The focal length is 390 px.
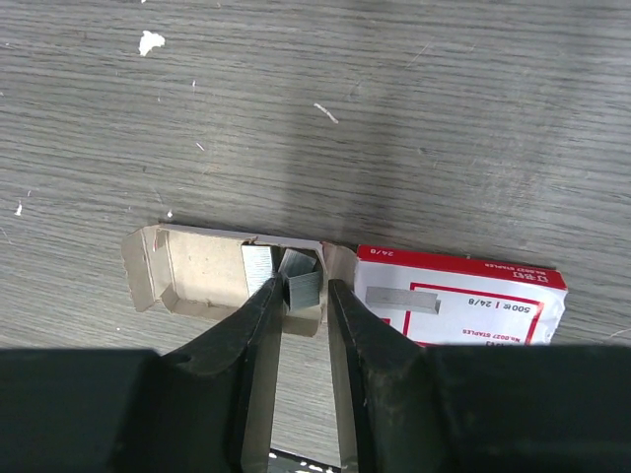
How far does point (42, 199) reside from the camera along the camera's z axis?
171 mm

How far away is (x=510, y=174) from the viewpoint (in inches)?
4.80

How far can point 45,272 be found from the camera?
0.19m

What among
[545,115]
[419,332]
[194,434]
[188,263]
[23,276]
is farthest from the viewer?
[23,276]

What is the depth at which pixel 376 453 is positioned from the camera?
2.53 inches

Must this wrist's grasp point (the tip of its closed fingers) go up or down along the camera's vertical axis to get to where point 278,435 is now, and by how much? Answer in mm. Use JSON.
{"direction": "down", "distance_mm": 83}

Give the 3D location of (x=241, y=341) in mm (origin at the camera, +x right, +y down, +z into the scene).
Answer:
(-15, 22, 86)

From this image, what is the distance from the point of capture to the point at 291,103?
0.422ft

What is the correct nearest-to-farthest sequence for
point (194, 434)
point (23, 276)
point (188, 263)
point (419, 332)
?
point (194, 434), point (419, 332), point (188, 263), point (23, 276)

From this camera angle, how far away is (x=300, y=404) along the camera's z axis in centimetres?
18.7

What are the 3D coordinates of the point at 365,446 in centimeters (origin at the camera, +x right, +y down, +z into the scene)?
(1.0, 3.7, 6.8)

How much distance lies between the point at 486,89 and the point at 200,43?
9.2cm

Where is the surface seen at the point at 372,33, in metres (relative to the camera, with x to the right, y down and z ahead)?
(0.018, -0.062, 0.114)

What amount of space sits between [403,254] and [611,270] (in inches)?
2.67

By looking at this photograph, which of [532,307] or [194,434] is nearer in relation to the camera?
[194,434]

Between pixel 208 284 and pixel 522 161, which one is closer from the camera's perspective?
pixel 522 161

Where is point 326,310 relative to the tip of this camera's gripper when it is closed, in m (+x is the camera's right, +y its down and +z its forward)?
(0.009, 0.011, 0.008)

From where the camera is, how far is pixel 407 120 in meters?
0.12

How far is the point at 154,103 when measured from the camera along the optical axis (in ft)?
0.46

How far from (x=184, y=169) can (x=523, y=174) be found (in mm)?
118

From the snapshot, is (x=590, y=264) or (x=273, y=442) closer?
(x=590, y=264)

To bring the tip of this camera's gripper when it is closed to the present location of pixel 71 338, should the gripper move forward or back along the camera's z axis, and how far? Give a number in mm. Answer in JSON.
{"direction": "forward", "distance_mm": 58}

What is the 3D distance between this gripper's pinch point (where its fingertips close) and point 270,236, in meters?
0.02

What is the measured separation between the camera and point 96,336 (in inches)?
7.93

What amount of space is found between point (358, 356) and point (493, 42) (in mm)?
95

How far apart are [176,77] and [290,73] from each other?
41 mm
